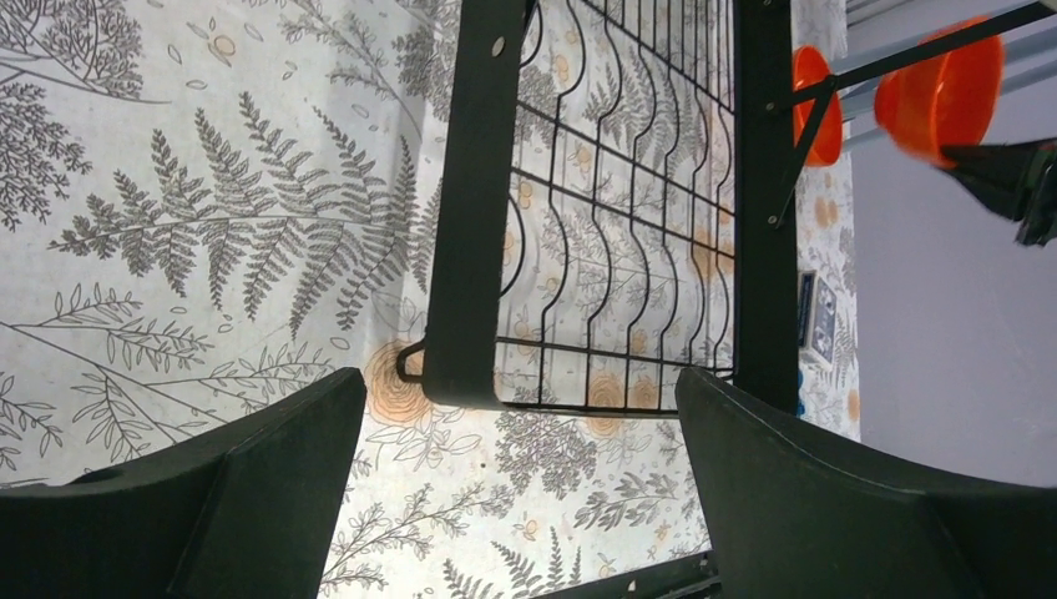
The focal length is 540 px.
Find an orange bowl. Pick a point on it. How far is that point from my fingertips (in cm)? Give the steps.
Where the fingertips would meet: at (523, 373), depth: about 14.9 cm
Orange bowl: at (937, 96), depth: about 44.2 cm
Ahead = object depth - fingertip depth = 44.2 - 14.9 = 29.3 cm
Right of the fingertips: about 34.2 cm
Down from the fingertips: about -19.3 cm
Distance = sqrt(ahead^2 + right^2 + down^2) = sqrt(29.3^2 + 34.2^2 + (-19.3)^2) = 49.0 cm
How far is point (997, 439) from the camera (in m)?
0.610
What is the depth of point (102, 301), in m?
0.182
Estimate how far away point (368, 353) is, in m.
0.244
